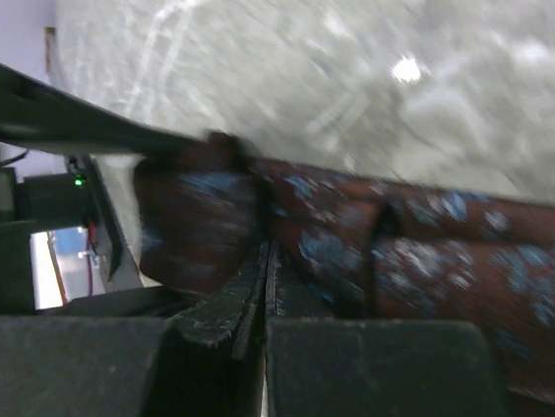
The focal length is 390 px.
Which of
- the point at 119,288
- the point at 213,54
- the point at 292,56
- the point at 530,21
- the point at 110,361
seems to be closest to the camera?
the point at 110,361

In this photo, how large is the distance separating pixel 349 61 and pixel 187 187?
7.7 cm

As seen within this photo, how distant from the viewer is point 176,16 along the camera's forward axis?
0.690 ft

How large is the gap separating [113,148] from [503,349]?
13.4 centimetres

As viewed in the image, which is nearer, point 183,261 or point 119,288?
point 183,261

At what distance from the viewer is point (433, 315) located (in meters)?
0.093

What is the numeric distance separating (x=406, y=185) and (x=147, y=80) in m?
0.217

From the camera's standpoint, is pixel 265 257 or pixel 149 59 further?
pixel 149 59

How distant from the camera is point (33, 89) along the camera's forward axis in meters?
0.116

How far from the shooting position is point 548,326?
0.248ft

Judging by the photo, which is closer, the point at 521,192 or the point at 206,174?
the point at 521,192

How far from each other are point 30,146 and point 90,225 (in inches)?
13.45

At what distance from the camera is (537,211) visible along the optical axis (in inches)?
3.15

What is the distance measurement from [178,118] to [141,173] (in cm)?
7.5

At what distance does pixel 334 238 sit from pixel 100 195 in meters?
0.365

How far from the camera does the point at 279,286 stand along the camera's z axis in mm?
98

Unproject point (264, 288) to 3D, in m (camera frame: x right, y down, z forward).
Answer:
(-0.003, 0.020, 0.099)

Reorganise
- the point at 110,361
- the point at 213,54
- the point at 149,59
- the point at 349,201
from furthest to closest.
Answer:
the point at 149,59 → the point at 213,54 → the point at 349,201 → the point at 110,361

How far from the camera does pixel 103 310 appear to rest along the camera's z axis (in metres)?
0.154

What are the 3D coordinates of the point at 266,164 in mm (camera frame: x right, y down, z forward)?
(-4, -18, 153)

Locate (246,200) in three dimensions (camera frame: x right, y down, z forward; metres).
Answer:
(-0.011, -0.003, 0.144)

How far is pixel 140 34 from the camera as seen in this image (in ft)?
0.856

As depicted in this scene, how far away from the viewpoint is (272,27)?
14.6cm
